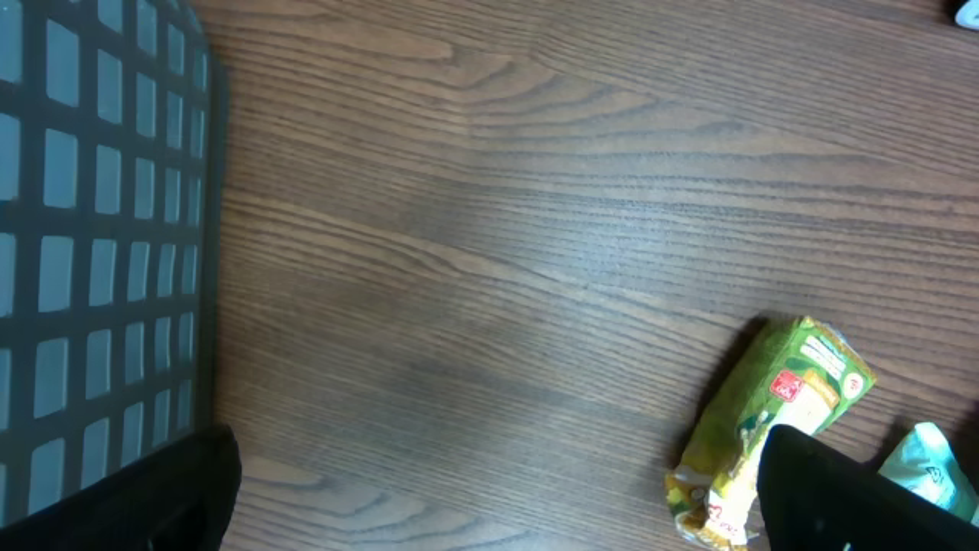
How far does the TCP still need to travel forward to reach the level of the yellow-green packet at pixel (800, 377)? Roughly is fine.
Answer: 14 centimeters.
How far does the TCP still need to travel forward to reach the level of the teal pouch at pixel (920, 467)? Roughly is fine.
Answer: 13 centimeters.
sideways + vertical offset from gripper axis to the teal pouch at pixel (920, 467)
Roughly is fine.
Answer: 24 centimeters right / 15 centimeters down.
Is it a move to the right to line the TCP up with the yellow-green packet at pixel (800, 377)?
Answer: Yes.
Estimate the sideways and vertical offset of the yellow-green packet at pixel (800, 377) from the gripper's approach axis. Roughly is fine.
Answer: 16 centimeters right / 9 centimeters down.
